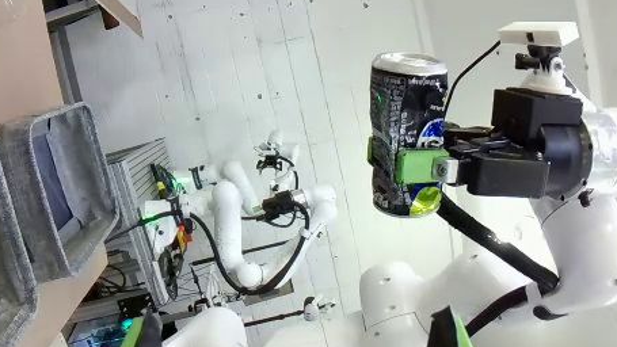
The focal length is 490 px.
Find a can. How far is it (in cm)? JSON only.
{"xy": [408, 80], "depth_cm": 29.2}
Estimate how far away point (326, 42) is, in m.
3.459
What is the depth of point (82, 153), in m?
0.845
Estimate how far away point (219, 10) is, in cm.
334.3
